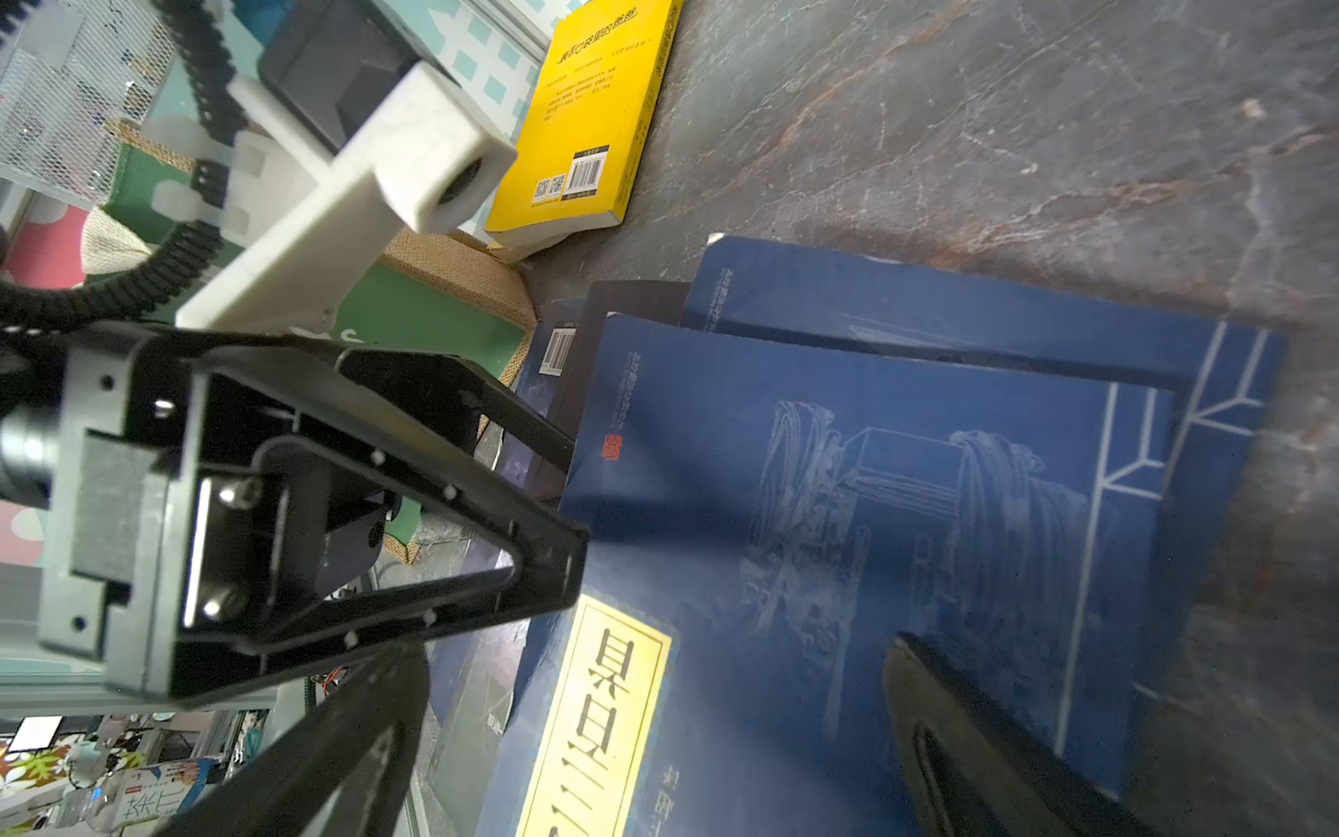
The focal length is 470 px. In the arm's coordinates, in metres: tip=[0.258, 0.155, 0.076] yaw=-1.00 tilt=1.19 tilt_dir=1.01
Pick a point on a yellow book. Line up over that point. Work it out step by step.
Yellow book: pixel (565, 190)
Going straight down, the gripper lands at: (708, 675)
Gap right in the image ≈ -0.134 m
Gap up in the image ≈ 0.299 m
Image right, in the arm's axes = (cos(yaw), sin(yaw)) = (cos(-1.00), sin(-1.00)) = (0.540, -0.841)
Image up, in the arm's axes = (-sin(yaw), cos(yaw)) = (0.841, 0.540)
Move = gap right × image right + gap up × image up = -0.134 × (0.540, -0.841) + 0.299 × (0.841, 0.540) = (0.179, 0.274) m
Target = tip + move = (0.258, 0.155) + (0.179, 0.274) = (0.437, 0.429) m
Length of the move = √(0.179² + 0.274²) = 0.327 m
Already lined up (within 0.02 m)? 0.327 ≥ 0.02, so no
